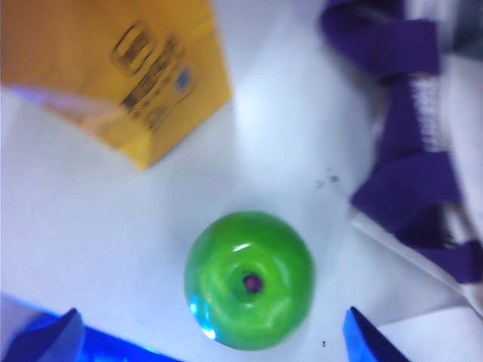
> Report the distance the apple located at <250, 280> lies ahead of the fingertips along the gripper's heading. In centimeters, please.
6.6 cm
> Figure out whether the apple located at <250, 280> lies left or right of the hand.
right
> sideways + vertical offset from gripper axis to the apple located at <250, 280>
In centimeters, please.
1.0 cm right, then 6.0 cm down
